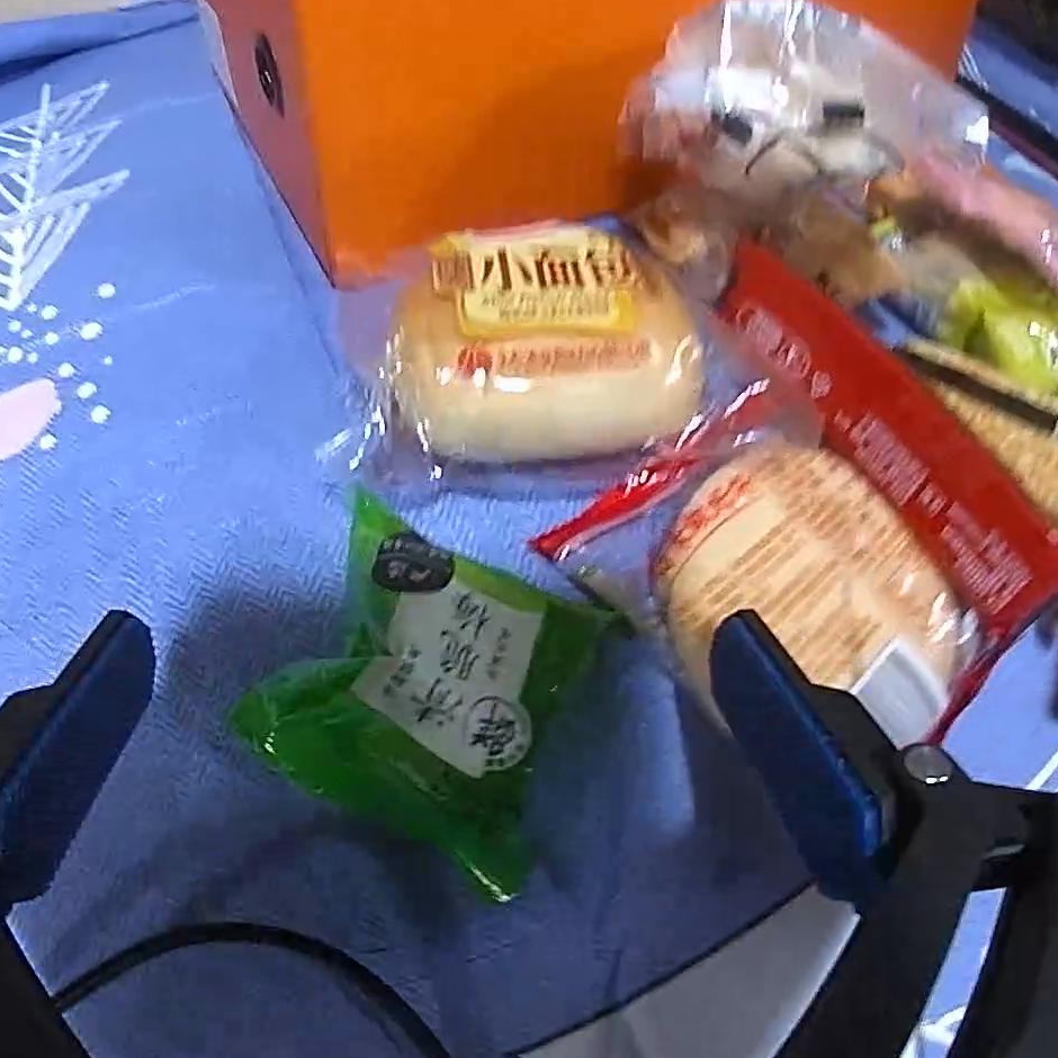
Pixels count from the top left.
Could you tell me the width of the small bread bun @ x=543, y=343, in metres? The estimated width of the small bread bun @ x=543, y=343 is 0.067 metres.
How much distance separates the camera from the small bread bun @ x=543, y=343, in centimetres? From the lens, the small bread bun @ x=543, y=343 is about 13.9 centimetres away.
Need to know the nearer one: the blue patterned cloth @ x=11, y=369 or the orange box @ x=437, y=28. Of the orange box @ x=437, y=28 and the blue patterned cloth @ x=11, y=369, the one nearer the lens is the orange box.
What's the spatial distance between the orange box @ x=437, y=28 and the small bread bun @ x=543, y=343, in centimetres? Going straight from the orange box @ x=437, y=28 to the small bread bun @ x=543, y=343 covers 8.4 centimetres.
